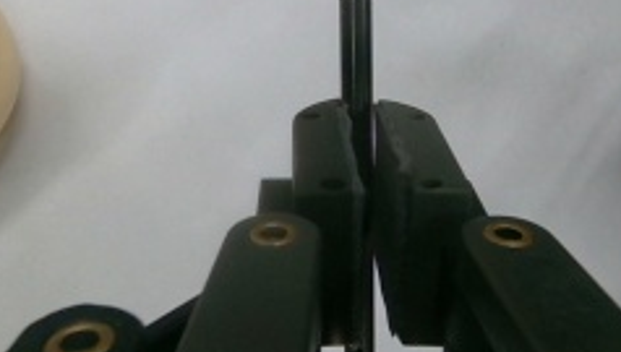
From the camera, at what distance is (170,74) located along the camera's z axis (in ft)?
0.807

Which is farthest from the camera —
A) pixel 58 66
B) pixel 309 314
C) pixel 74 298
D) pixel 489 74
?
pixel 489 74

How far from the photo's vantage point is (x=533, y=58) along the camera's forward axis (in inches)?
10.99

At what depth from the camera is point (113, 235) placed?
20.9 centimetres

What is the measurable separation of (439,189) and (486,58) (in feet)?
0.685

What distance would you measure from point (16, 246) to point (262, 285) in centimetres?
16.6

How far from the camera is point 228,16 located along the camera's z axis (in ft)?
0.869

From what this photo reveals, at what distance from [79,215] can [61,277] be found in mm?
24

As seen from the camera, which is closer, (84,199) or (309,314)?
(309,314)

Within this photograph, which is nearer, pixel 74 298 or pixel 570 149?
pixel 74 298

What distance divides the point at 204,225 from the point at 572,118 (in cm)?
17.8

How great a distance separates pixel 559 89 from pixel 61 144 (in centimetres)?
22.5

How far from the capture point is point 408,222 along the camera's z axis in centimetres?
8.5

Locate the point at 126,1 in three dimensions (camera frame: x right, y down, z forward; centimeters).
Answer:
(-8.3, -7.8, 26.1)

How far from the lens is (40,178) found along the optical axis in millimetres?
216

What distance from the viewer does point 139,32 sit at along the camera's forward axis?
0.833ft

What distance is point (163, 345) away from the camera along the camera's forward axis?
0.227 ft

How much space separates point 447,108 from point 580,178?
0.067 m

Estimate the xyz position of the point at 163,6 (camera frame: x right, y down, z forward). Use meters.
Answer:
(-0.067, -0.077, 0.262)

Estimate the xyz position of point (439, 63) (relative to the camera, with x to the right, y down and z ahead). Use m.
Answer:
(0.061, -0.053, 0.269)

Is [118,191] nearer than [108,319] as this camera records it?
No

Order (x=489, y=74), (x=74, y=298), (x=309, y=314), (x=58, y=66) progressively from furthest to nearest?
(x=489, y=74)
(x=58, y=66)
(x=74, y=298)
(x=309, y=314)

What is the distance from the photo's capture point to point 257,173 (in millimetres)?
230
